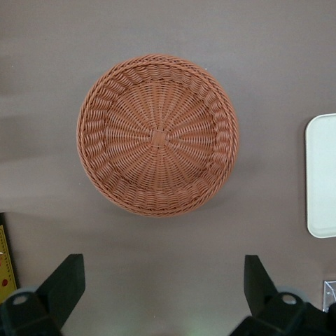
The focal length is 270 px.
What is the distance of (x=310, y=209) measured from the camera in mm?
562

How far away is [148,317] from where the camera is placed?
2.091 ft

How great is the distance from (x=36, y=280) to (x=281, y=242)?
558mm

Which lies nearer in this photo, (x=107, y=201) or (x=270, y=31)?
(x=270, y=31)

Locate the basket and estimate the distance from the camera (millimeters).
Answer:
(158, 134), 534 millimeters

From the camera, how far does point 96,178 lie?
519 millimetres

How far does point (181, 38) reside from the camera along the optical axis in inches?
20.02

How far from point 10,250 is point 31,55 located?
16.17 inches

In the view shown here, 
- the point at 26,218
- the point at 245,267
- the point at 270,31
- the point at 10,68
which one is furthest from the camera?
the point at 26,218

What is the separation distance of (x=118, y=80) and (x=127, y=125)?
0.085 m

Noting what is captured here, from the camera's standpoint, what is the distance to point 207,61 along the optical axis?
514 mm

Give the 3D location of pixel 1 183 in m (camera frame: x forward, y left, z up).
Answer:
(0.586, 0.344, -0.031)

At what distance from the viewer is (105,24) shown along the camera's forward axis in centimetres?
51.1

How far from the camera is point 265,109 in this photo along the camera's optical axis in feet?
1.730

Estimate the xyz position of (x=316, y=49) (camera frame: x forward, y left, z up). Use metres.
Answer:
(0.499, -0.284, 0.227)

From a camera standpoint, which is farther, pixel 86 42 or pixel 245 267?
pixel 86 42

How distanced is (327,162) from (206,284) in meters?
0.376

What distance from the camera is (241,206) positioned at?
1.870ft
